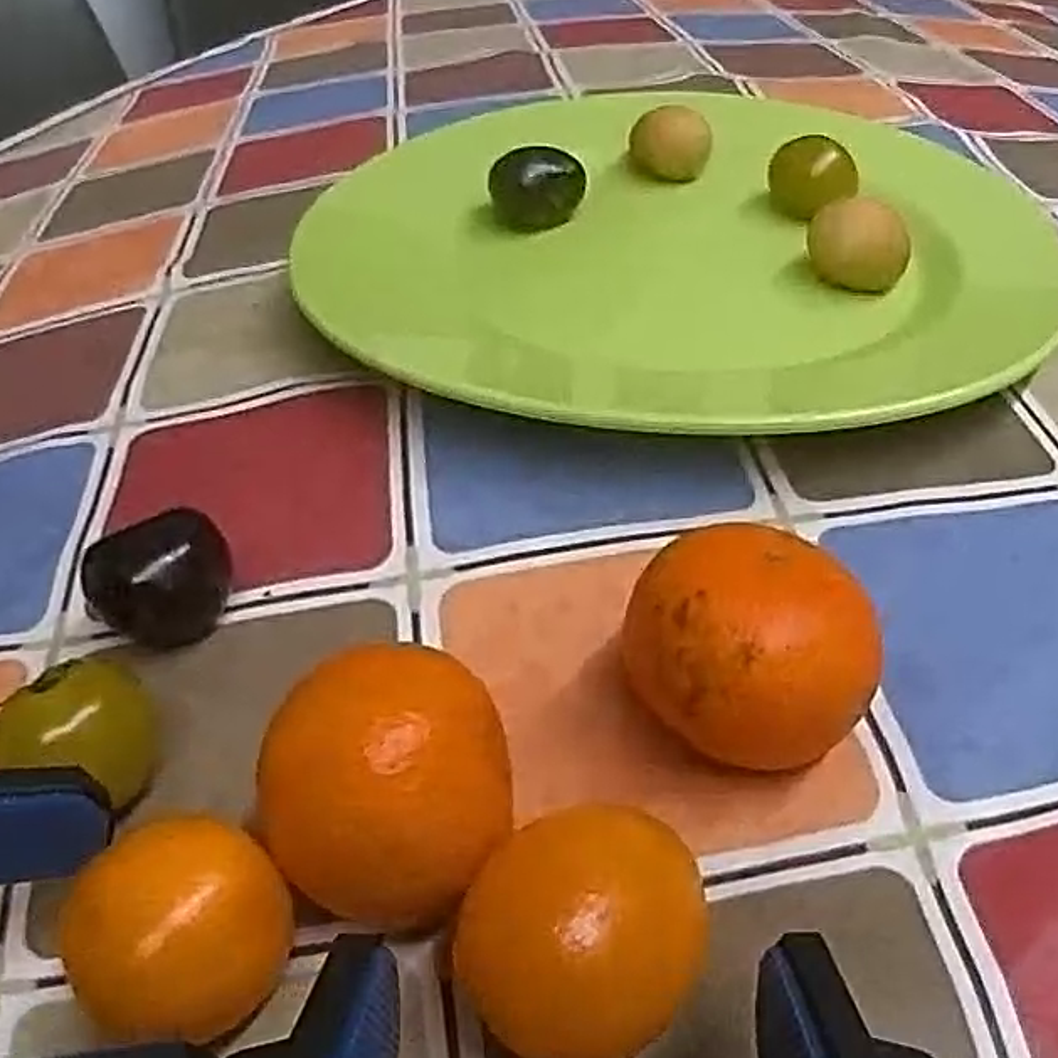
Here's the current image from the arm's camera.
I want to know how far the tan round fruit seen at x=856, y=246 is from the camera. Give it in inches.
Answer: 10 in
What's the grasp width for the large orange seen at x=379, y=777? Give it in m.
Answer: 0.03 m
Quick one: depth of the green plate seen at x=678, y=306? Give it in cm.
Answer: 26 cm
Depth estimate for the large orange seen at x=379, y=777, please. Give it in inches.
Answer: 5 in
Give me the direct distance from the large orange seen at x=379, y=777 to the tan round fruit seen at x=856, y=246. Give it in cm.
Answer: 20 cm
